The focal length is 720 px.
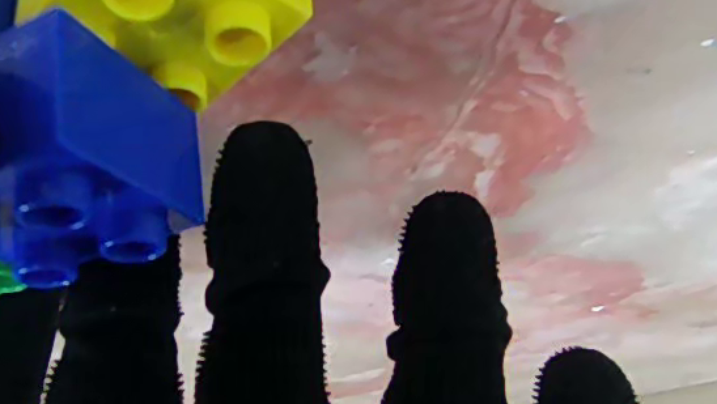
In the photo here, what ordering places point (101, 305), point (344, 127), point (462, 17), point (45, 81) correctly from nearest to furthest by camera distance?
point (45, 81)
point (101, 305)
point (462, 17)
point (344, 127)

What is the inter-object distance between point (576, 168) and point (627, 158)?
0.50 inches

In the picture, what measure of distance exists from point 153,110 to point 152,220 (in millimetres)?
16

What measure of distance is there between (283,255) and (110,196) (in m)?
0.036

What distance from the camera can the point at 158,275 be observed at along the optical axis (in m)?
0.128

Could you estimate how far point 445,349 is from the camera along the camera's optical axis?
132 mm

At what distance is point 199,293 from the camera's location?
23.9cm

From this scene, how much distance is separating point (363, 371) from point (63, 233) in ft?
0.883

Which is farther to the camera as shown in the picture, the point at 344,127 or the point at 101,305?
the point at 344,127

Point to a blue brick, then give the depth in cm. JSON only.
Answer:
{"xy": [69, 120], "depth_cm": 8.7}

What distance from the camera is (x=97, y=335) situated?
0.397ft

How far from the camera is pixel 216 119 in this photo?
16.1cm

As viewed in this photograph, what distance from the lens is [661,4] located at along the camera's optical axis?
0.497 feet

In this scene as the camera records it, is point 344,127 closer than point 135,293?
No

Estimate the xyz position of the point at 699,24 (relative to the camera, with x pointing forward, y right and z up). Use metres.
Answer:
(0.158, 0.066, 0.035)

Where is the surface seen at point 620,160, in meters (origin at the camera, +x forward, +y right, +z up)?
(0.203, 0.067, 0.010)

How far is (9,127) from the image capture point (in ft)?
0.285

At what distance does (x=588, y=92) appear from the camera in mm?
174
